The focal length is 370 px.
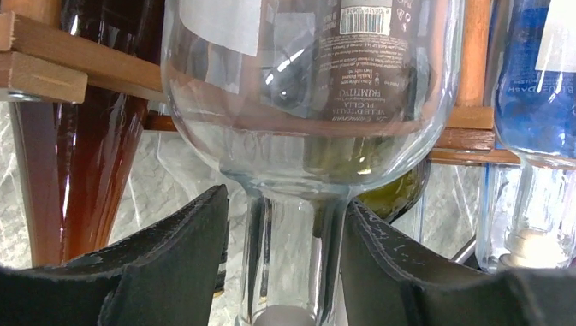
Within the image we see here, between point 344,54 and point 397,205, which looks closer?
point 344,54

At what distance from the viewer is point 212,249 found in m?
0.121

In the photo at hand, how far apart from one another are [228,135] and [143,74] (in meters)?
0.037

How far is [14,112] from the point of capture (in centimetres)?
16.3

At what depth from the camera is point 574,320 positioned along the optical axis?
3.1 cm

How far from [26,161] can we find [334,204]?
0.458 ft

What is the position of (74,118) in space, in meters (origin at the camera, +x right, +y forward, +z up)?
(-0.095, 0.164, 0.020)

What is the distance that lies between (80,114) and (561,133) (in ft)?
0.768

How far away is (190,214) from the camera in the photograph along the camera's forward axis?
0.109 metres

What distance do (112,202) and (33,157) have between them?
0.040m

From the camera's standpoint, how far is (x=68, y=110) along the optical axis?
0.162 meters

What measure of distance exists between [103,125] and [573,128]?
23.1cm

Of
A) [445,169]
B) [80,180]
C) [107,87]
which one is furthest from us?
[445,169]

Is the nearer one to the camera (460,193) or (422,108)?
(422,108)

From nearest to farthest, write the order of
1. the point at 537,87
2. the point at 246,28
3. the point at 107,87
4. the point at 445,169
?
the point at 246,28 < the point at 107,87 < the point at 537,87 < the point at 445,169

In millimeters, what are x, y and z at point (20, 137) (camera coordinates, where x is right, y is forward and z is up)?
(-117, 163, 11)

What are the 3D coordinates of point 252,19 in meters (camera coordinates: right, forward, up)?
(-0.010, 0.097, 0.038)

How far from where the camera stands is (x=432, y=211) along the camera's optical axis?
0.430 meters

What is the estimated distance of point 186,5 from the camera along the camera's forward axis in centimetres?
10.1

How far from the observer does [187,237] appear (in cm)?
9.3

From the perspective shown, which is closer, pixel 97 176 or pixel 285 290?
pixel 285 290

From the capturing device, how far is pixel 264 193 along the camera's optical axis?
4.68 inches

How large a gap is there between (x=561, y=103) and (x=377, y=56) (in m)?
0.143
